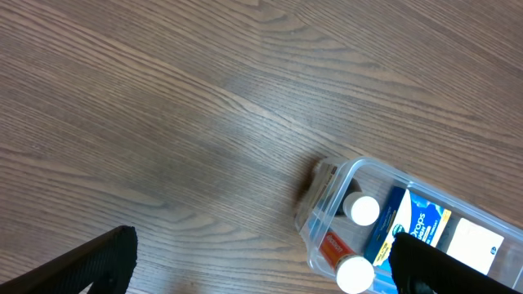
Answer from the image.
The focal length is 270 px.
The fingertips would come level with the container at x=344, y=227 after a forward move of 22.1 centimeters.
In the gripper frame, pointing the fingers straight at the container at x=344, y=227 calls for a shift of 11.7 centimeters to the right and 19.7 centimeters down.
